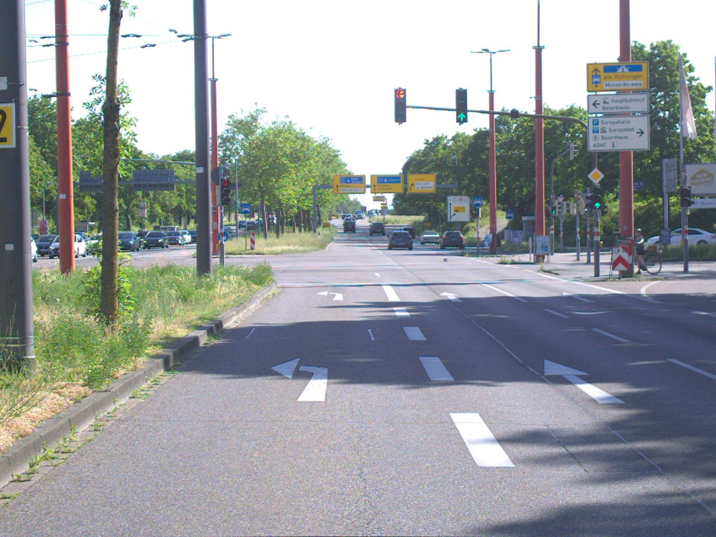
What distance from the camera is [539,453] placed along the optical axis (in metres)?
11.0

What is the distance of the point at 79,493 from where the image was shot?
29.2ft

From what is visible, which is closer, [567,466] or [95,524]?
[95,524]

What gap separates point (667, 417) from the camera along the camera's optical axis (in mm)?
13251

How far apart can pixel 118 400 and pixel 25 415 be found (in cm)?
245

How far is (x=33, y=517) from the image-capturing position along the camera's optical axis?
8128mm

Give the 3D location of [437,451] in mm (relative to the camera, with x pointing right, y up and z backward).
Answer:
(570, -1304, -11027)

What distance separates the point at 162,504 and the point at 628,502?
2.74 meters

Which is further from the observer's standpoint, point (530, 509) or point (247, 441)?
point (247, 441)

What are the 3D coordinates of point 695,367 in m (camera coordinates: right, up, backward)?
(4.00, -1.17, -18.27)

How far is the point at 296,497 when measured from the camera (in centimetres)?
890

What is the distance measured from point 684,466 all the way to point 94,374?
552cm

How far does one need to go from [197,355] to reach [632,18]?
113 ft

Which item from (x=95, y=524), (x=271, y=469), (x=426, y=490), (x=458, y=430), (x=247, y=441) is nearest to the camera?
(x=95, y=524)

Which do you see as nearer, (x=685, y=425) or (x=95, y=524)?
(x=95, y=524)

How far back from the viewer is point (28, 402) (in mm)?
11492

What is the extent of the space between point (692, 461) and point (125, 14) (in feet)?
36.0

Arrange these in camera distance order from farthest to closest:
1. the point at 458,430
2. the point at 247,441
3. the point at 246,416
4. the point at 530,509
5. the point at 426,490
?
the point at 246,416
the point at 458,430
the point at 247,441
the point at 426,490
the point at 530,509

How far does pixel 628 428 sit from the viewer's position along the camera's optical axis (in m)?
12.5

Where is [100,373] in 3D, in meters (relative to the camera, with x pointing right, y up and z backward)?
(-2.24, -0.91, -13.34)

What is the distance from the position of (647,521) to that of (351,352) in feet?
37.0

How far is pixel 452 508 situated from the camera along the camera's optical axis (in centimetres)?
867

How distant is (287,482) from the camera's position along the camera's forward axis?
9.57m
